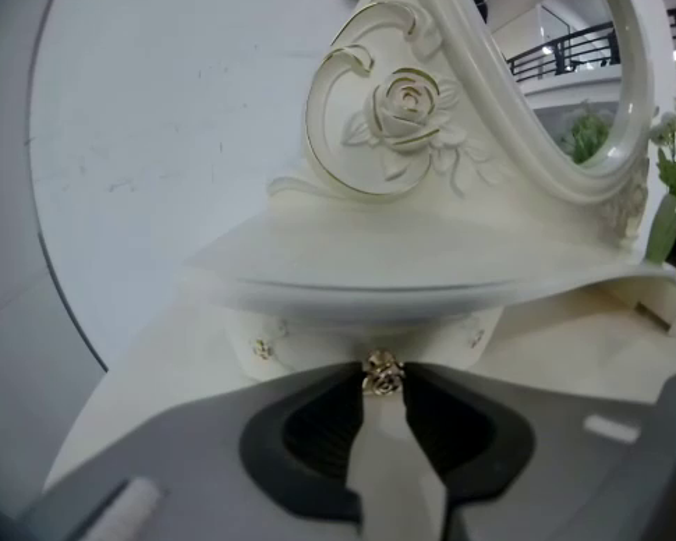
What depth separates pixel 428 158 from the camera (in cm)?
15.9

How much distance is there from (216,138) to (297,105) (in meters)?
0.084

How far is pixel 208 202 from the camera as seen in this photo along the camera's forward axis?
198 millimetres

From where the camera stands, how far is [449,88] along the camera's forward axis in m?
0.128

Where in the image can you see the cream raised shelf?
(388, 269)

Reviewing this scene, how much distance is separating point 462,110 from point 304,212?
0.169m

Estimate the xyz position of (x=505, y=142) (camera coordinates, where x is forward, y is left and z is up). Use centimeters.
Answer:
(13.9, -15.2, 12.2)

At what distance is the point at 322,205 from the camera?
0.575ft

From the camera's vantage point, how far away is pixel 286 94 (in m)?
0.147

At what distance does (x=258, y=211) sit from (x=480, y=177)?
21.6cm

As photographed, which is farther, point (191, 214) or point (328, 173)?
point (191, 214)

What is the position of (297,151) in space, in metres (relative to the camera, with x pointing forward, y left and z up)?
(0.160, 0.036, 0.097)

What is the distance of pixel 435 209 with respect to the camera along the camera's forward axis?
181 mm

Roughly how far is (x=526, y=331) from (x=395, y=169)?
0.200 m

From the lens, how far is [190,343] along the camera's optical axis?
17.7 centimetres

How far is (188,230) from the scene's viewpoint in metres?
0.213

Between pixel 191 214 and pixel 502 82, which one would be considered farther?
pixel 191 214

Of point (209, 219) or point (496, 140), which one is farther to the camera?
point (209, 219)
